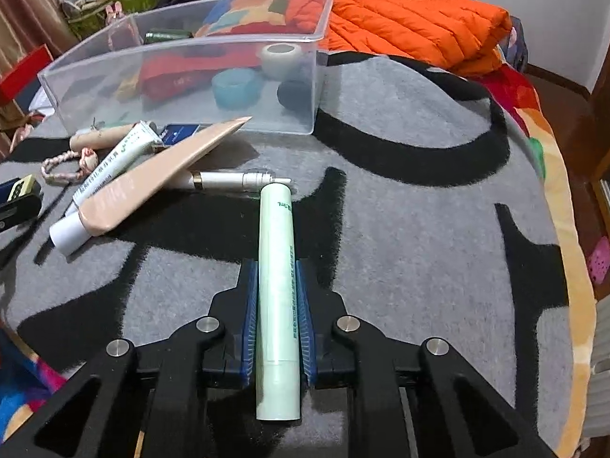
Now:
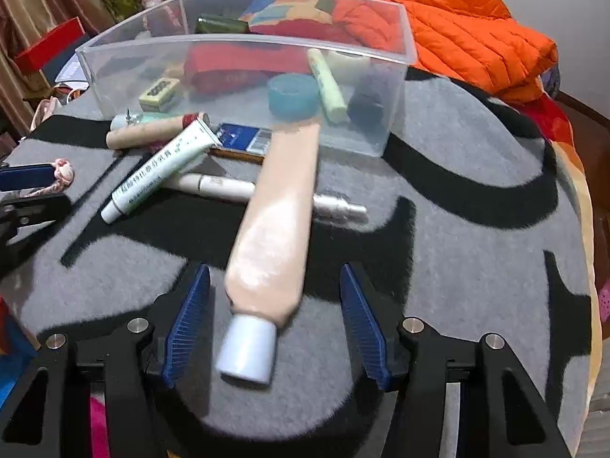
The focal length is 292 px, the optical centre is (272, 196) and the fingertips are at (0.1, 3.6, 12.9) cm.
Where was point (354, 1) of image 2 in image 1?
out of view
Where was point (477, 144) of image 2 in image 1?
[416, 113]
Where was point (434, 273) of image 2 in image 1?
[367, 236]
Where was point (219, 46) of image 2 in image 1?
[166, 53]
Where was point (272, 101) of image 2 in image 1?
[217, 99]
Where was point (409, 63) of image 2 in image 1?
[318, 40]
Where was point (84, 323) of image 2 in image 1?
[52, 309]
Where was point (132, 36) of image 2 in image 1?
[90, 55]
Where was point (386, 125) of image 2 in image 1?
[312, 104]
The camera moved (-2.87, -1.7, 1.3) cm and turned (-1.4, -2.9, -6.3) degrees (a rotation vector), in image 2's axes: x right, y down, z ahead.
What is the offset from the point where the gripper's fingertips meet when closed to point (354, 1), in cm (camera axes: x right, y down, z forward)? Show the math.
In image 1: out of view, so can't triangulate
Depth ~ 22.8 cm
Right of the camera ~ 8.0 cm
Down from the camera ~ -18.9 cm
Offset = (right, down, depth) - fingertips = (8.0, -18.9, 22.8) - (0.1, 3.6, 12.9) = (7.9, -22.5, 9.9) cm
Would closing now pinch that exact spot? no
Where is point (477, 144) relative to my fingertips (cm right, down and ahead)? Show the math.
In image 1: (416, 113)
Lens distortion: too large to triangulate
Depth ~ 18.2 cm
Right of the camera ~ 15.8 cm
Down from the camera ~ -4.0 cm
Offset = (right, down, depth) - fingertips = (15.8, -4.0, 18.2) - (0.1, 3.6, 12.9) = (15.7, -7.6, 5.3) cm
Would closing now pinch that exact spot? no
